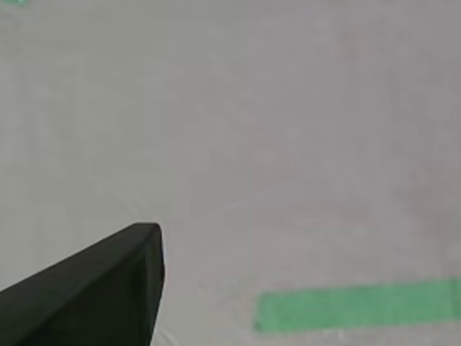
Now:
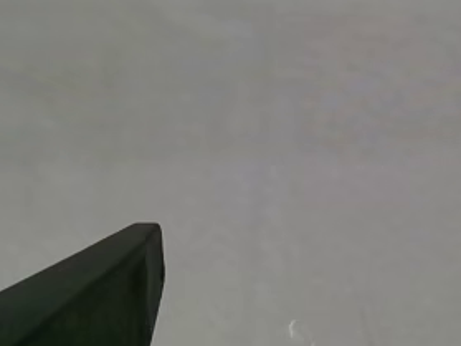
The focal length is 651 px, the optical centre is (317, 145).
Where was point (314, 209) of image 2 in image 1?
[88, 224]
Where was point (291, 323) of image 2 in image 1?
hidden
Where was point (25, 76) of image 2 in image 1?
out of view
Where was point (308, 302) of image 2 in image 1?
hidden
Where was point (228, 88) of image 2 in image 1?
out of view
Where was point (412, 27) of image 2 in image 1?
[149, 26]
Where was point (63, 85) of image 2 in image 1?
out of view
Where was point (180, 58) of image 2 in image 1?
out of view
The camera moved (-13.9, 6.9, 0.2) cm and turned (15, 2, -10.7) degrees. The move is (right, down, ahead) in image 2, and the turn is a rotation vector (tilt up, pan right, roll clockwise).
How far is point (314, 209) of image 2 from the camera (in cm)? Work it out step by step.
Match in image 1: (88, 224)
Lens distortion: small
Without the rotation = (88, 224) rotated by (-15, -2, 10.7) degrees = (19, 357)
Shift in x = 19 − 314 = -295 px
Pixels from centre = 19 − 317 = -298 px
Depth = (focal length × move right − pixels from centre × move ahead) / shift = (651 × (-13.9) − (-298) × 0.2) / (-295) = (-9048.9 − (-59.6)) / (-295) = -8989.3 / (-295) = 30.5 cm
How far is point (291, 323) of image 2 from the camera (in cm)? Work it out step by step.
Match in image 1: hidden, so can't triangulate
Depth by eye ≈ 28.7 cm
